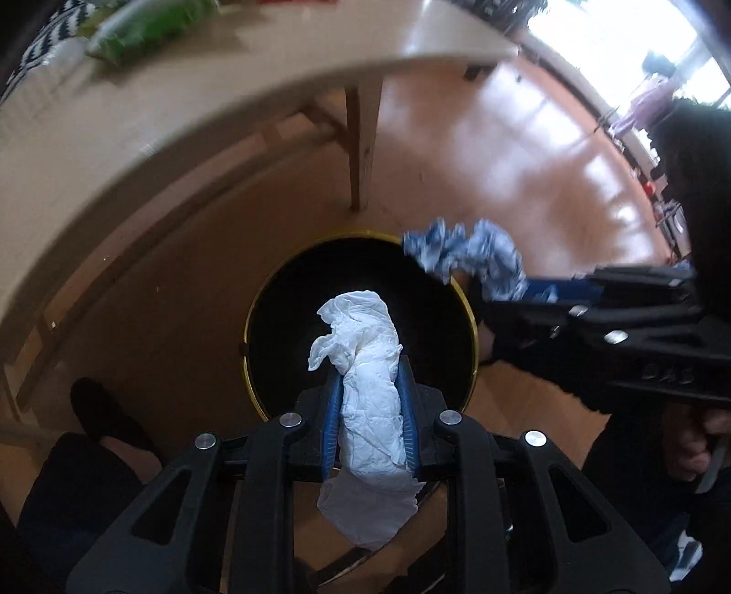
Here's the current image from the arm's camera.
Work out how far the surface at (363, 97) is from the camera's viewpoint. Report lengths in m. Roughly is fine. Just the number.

0.26

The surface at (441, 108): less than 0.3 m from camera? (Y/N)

N

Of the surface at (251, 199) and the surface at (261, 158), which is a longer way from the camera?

surface at (251, 199)

